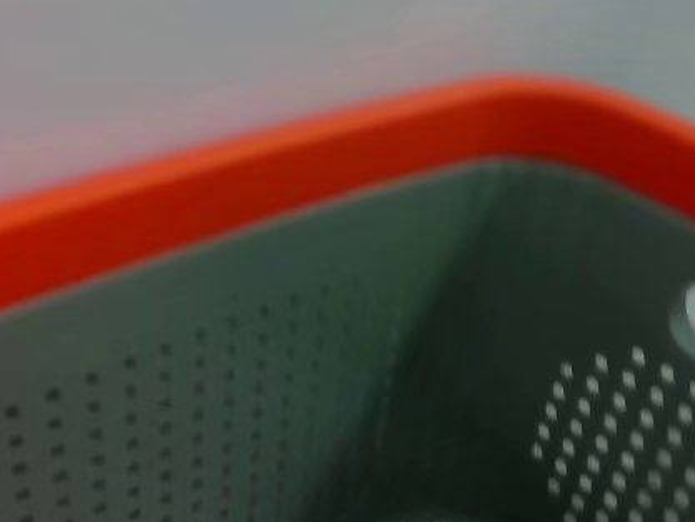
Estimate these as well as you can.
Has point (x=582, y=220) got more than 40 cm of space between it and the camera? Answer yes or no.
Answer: No.
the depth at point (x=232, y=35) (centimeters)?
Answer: About 23.8 cm.
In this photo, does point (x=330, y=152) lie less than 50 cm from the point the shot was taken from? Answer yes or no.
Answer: Yes.
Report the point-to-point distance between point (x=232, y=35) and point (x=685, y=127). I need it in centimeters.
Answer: About 12.7 cm.
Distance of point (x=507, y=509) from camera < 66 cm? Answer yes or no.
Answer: Yes.
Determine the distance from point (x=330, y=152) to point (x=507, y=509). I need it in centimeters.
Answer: About 17.7 cm.
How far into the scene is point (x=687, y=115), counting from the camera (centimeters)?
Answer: About 41.3 cm.
